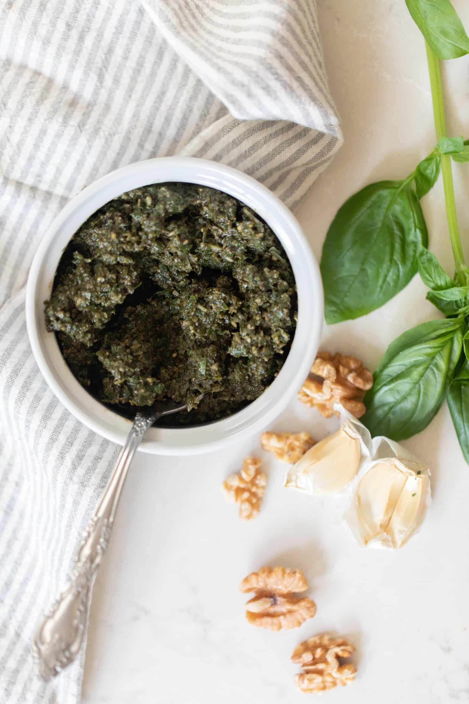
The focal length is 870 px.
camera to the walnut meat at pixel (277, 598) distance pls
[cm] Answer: 30.2 cm
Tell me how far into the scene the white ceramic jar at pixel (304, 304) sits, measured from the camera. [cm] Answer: 25.5 cm
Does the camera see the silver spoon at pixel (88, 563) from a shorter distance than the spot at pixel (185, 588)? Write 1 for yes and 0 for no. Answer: 1
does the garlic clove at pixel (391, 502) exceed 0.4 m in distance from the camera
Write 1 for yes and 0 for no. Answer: 0
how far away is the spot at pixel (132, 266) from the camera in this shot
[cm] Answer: 25.5 cm
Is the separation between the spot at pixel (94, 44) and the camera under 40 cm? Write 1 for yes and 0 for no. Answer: 1
